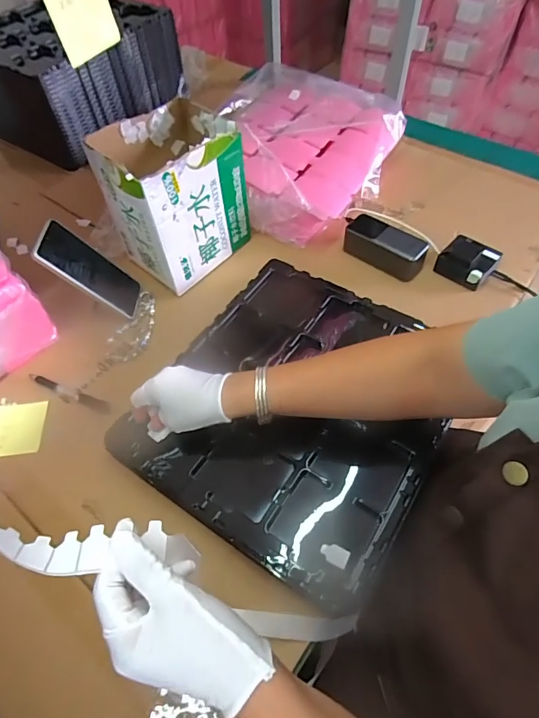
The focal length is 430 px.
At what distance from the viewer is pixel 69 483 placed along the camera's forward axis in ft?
1.745

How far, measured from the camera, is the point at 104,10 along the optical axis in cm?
41.3

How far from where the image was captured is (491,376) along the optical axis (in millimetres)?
365

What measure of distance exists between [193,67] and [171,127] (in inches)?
23.12

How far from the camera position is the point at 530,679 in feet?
0.797

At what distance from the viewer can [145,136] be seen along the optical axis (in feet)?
2.115

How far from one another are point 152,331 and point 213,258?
0.526 ft

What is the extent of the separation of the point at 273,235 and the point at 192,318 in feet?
0.697

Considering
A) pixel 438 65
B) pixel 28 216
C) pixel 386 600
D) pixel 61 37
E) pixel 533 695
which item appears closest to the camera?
pixel 533 695

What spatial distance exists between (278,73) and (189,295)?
22.02 inches

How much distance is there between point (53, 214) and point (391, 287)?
655 millimetres

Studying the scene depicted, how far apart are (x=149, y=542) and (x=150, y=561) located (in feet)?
0.077

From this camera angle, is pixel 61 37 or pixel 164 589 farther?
pixel 61 37

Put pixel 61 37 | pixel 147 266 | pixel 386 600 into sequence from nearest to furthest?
pixel 61 37 → pixel 386 600 → pixel 147 266

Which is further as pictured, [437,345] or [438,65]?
[438,65]

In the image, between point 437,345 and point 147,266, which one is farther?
point 147,266

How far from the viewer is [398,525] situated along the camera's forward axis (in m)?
0.449

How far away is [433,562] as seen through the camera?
37.4 centimetres

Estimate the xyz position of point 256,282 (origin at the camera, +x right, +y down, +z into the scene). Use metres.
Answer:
(-0.020, -0.116, 0.654)

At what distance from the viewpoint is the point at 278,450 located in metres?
0.552

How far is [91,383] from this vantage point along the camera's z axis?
0.609m

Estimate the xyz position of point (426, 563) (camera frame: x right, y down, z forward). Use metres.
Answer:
(0.142, 0.185, 0.390)

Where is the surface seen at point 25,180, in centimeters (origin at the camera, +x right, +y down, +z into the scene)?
(-49.9, -36.7, 88.5)
